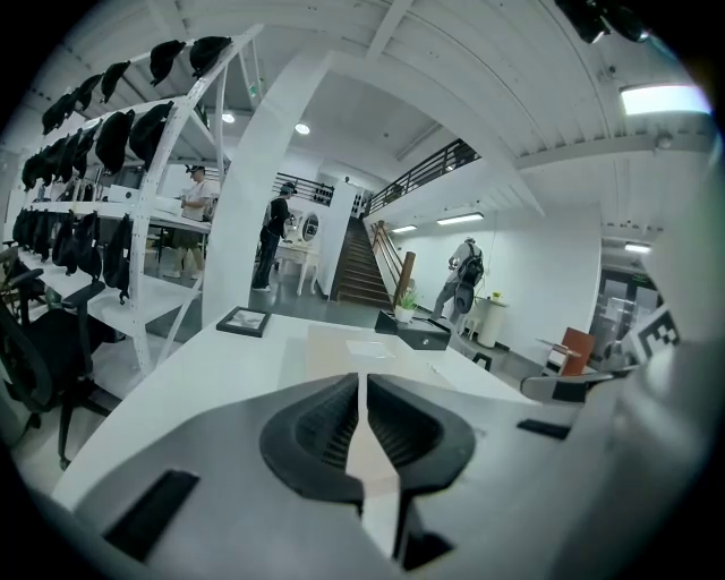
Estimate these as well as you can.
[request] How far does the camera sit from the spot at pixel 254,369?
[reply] About 0.268 m from the camera.
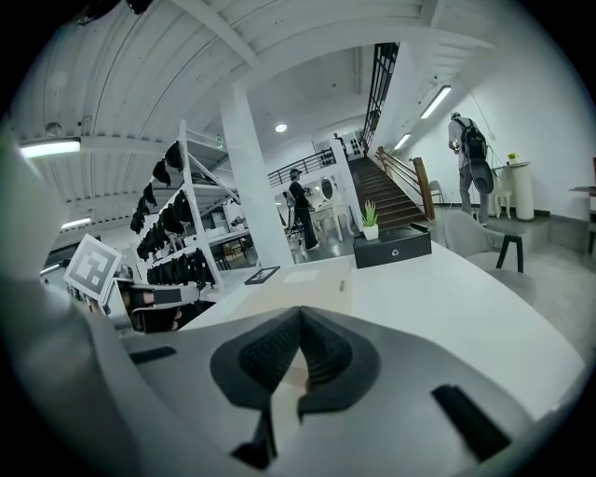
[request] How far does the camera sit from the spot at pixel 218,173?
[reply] About 5.452 m from the camera.
